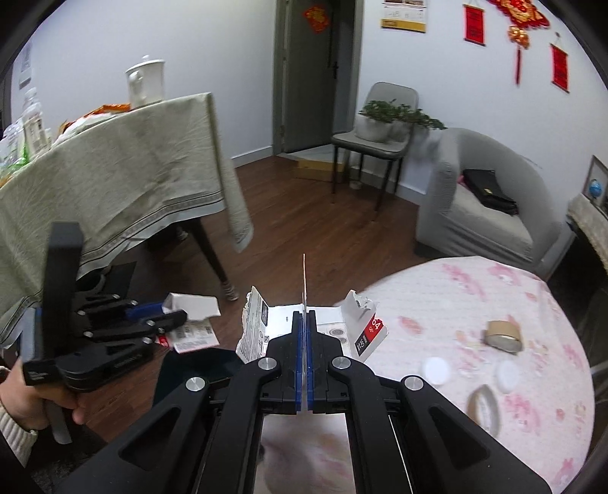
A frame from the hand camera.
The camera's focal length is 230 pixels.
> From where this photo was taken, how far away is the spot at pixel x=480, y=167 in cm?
about 99.9 centimetres
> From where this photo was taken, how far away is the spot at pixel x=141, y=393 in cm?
about 53.7 centimetres
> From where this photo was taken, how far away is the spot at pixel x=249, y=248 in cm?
about 111.1 centimetres
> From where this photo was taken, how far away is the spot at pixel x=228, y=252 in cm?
about 107.9 centimetres
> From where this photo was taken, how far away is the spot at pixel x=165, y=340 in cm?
about 19.7 centimetres
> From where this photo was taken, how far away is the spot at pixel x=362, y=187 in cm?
about 170.1 centimetres
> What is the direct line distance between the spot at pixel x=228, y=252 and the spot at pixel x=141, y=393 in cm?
about 74.4 centimetres
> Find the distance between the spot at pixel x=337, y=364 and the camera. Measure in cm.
about 7.7 centimetres
